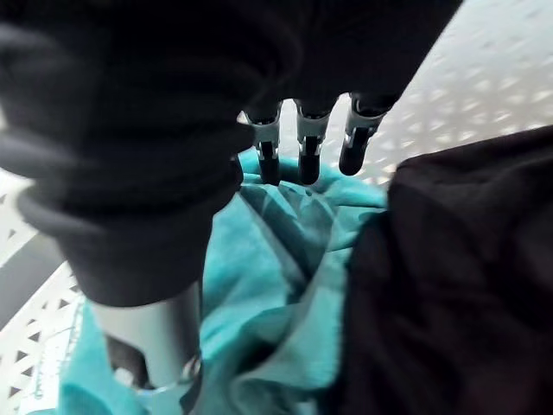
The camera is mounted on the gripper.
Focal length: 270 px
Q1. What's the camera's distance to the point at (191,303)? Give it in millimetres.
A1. Roughly 82 millimetres from the viewpoint.

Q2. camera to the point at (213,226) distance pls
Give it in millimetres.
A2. It's roughly 173 millimetres from the lens.

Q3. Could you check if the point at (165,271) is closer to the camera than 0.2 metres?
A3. yes

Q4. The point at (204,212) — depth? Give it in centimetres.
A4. 6.9 centimetres or so.

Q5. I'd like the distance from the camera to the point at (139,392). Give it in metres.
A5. Looks like 0.085 metres.

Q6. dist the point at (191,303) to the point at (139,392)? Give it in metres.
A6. It's about 0.033 metres.

